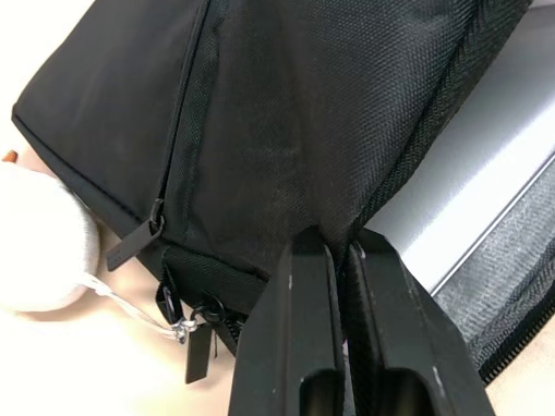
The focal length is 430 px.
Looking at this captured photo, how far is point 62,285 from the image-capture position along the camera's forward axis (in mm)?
204

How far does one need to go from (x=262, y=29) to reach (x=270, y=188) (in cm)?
4.3

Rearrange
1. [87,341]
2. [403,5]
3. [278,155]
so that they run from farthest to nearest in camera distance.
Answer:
[87,341]
[278,155]
[403,5]

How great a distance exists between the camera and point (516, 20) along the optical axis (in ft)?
0.27

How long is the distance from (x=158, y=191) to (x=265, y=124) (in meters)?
0.06

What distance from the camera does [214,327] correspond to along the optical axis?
146 mm

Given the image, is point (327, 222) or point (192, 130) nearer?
point (327, 222)

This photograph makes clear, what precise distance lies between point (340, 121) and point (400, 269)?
1.24 inches

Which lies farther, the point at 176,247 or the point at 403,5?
the point at 176,247

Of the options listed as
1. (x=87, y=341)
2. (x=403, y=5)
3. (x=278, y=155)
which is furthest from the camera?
(x=87, y=341)

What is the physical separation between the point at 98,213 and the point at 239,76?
3.97 inches

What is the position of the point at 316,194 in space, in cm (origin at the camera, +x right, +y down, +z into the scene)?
(0.8, -0.3, 9.3)

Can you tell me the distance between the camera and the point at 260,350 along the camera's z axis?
0.06 m

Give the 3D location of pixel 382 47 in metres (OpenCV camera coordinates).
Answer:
(0.020, -0.031, 0.082)

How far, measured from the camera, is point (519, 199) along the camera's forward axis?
0.459ft

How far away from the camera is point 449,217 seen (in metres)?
0.14

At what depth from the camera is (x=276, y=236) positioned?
0.375 ft

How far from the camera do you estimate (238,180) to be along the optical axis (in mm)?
128

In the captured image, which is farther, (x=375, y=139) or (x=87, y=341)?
(x=87, y=341)

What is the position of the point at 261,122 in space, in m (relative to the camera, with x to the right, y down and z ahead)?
(-0.005, -0.024, 0.120)

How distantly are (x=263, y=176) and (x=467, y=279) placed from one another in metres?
0.07

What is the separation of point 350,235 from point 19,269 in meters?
0.20

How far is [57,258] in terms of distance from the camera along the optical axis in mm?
213
